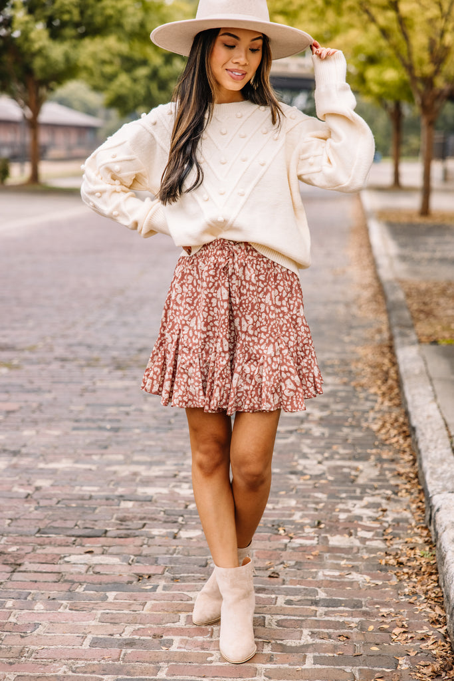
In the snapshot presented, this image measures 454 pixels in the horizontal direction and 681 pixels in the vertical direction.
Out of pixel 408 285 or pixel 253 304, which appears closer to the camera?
pixel 253 304

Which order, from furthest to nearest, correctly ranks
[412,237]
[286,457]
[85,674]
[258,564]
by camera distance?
[412,237] → [286,457] → [258,564] → [85,674]

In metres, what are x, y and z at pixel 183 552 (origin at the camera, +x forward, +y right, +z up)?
(3.59, -0.19, -0.92)

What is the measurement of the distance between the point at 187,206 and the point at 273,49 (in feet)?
2.14

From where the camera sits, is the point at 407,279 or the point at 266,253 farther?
the point at 407,279

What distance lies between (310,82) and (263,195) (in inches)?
1467

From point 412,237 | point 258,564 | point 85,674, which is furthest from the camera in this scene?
point 412,237

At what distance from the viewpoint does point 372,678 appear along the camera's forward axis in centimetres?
270

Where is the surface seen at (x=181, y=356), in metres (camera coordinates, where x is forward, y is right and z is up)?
(2.77, -0.15, -0.05)

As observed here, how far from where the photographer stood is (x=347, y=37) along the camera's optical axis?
20766mm

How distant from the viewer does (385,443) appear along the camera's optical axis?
5.04 m

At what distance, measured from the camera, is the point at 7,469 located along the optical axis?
179 inches

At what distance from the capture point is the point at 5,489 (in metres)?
4.28

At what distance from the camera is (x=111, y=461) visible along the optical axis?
15.4 ft

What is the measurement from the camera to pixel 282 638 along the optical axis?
2.94 meters

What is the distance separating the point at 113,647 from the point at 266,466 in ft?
2.68

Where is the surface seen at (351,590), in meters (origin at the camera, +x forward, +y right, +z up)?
(3.28, 0.49, -0.99)

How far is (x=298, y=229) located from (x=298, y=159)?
0.77ft

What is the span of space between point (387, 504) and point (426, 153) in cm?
1605

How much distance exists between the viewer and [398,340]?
704 cm

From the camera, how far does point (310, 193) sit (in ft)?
105

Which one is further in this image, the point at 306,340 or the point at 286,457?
the point at 286,457

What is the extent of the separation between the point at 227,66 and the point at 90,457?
2696mm
